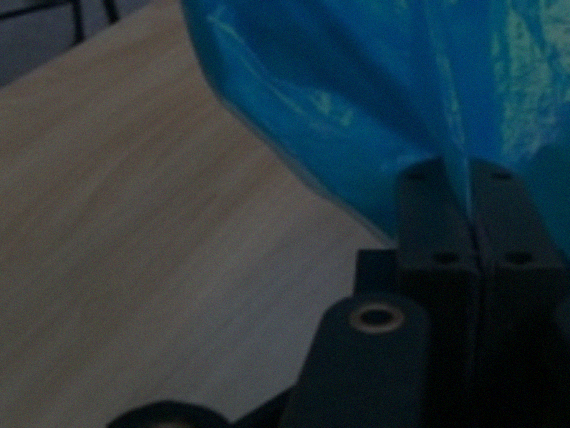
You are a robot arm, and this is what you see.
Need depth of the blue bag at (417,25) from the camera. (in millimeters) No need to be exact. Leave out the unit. 127
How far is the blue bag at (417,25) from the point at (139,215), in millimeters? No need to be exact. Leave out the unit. 317
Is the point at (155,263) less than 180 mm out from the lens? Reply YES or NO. NO
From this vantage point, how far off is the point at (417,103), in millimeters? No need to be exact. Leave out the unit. 121
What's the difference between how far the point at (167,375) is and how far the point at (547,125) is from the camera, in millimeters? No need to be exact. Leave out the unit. 216
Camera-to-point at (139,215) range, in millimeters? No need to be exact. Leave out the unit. 421
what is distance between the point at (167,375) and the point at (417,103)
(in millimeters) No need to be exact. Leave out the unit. 262
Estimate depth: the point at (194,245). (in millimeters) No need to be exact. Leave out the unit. 404
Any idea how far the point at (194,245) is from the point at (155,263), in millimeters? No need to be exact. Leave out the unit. 24
